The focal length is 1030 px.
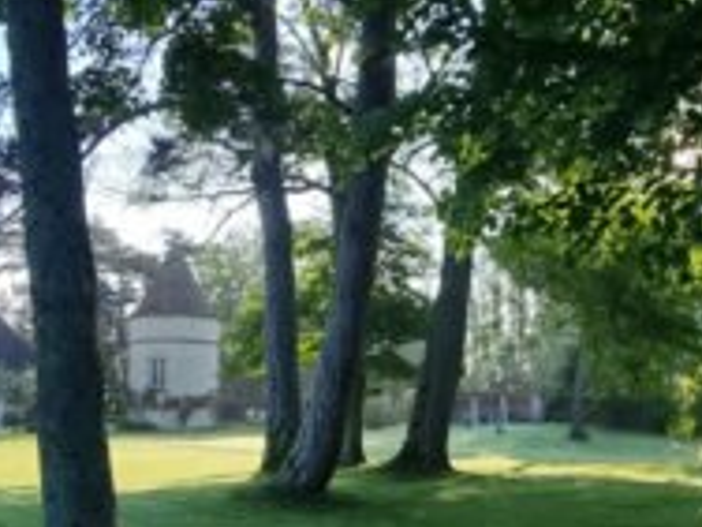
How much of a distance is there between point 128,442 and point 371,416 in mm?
16482

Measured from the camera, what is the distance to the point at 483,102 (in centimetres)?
571

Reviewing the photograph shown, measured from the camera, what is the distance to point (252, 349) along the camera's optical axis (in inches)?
982

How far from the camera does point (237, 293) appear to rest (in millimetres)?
66571

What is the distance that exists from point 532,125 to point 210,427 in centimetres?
4909

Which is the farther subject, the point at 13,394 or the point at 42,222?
the point at 13,394

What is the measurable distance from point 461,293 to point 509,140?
14845 millimetres

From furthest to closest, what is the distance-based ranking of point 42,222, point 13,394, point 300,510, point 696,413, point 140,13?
point 13,394
point 696,413
point 300,510
point 140,13
point 42,222

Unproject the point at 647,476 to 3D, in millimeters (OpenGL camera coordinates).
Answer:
(6324, -4536, -22291)

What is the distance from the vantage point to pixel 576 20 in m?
5.57

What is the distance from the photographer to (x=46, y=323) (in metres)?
6.90

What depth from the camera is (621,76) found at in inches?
199

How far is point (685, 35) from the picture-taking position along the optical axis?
5.04m

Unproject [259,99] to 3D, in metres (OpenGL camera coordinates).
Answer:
(-1.05, 1.87, -11.54)

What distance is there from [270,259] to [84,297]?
460 inches

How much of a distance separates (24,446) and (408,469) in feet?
51.3

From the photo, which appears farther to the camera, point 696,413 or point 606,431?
point 606,431

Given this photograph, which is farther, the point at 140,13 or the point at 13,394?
the point at 13,394

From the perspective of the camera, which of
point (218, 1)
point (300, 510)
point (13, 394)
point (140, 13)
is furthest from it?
point (13, 394)

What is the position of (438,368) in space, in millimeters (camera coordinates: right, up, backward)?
(1751, -2100, -20895)

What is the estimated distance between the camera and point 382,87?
15.9m

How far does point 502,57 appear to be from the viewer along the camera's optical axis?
554 cm

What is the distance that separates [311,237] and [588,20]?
18410mm
